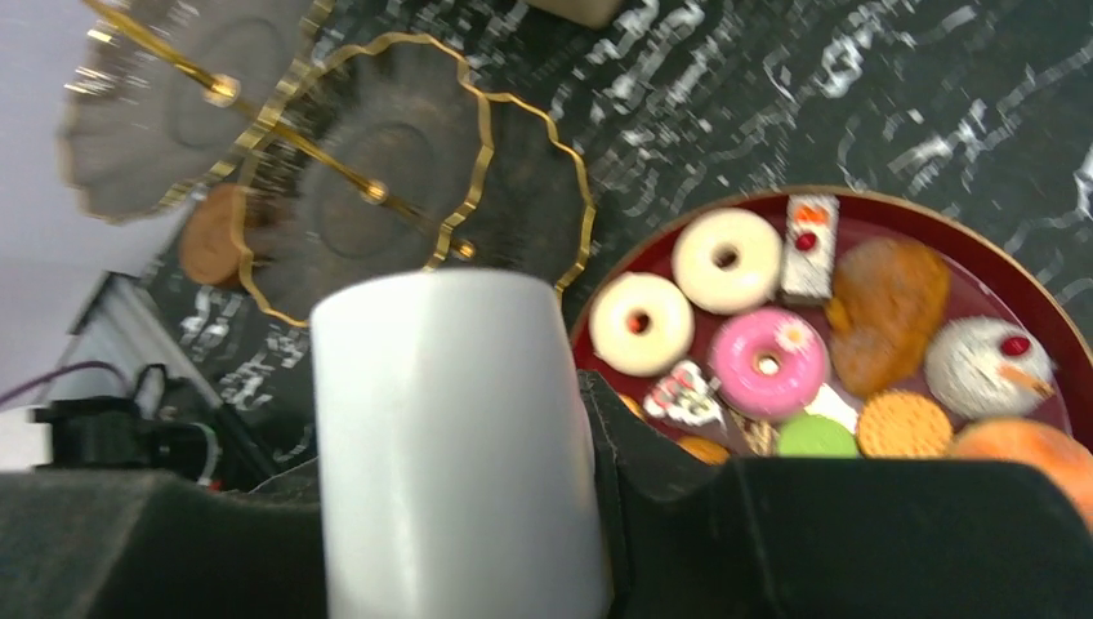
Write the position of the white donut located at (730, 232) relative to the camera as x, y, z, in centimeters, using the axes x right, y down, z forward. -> (11.9, -5.4, 36.4)
